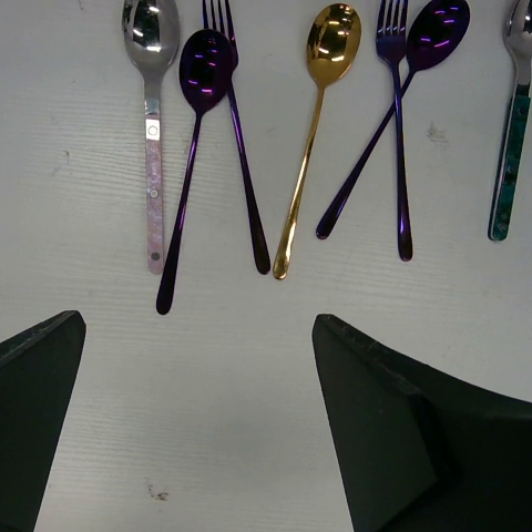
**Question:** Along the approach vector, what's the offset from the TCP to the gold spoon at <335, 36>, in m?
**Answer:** It's 0.249 m.

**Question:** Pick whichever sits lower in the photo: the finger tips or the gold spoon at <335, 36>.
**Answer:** In the photo, the finger tips appear lower than the gold spoon at <335, 36>.

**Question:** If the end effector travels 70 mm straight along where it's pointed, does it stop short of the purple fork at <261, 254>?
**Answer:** Yes.

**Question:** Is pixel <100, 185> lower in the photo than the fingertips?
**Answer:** No.

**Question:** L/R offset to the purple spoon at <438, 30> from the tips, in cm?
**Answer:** I'd say 17.1 cm right.

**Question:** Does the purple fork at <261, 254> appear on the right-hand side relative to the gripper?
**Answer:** Yes.

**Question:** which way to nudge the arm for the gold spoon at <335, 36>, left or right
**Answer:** For the gold spoon at <335, 36>, it's right.

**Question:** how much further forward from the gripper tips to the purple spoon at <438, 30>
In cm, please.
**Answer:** I'd say 26.0 cm.

